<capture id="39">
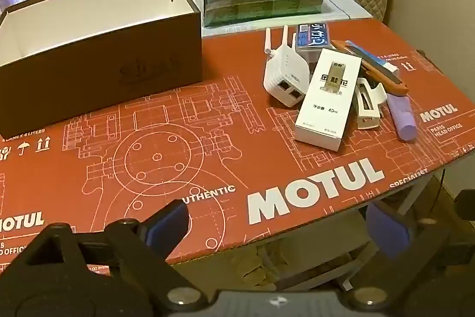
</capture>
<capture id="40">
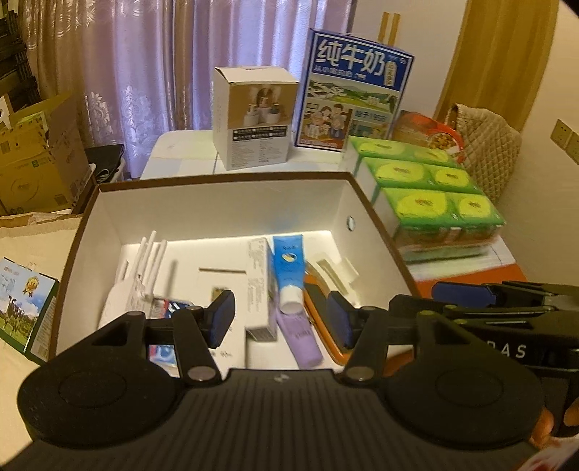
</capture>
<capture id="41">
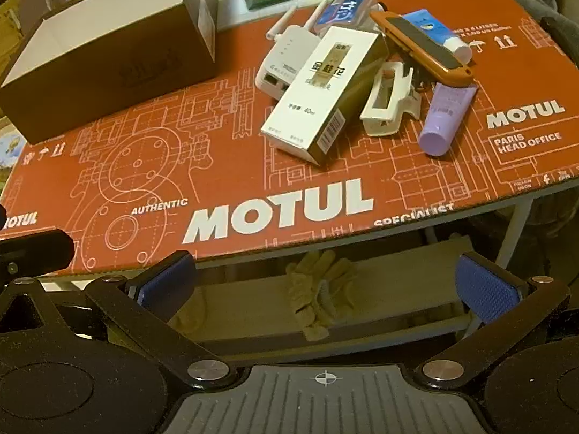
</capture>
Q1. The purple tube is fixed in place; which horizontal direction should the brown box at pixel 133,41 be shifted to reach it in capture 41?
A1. Right

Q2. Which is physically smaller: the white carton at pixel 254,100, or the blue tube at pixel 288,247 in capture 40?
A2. The blue tube

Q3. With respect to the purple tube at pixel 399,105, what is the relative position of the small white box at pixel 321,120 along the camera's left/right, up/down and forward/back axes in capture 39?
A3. Left by 12.8cm; down by 2.4cm; back by 6.5cm

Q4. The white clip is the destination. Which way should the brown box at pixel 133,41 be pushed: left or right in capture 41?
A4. Right

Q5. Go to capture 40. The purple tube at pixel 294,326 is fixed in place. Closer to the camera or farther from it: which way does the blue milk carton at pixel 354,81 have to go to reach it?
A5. Closer

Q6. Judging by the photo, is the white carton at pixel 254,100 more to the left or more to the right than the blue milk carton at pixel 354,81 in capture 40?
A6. Left

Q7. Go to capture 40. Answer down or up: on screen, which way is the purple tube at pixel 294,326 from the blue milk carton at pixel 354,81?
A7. Down

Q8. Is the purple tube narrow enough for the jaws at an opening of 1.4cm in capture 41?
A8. No

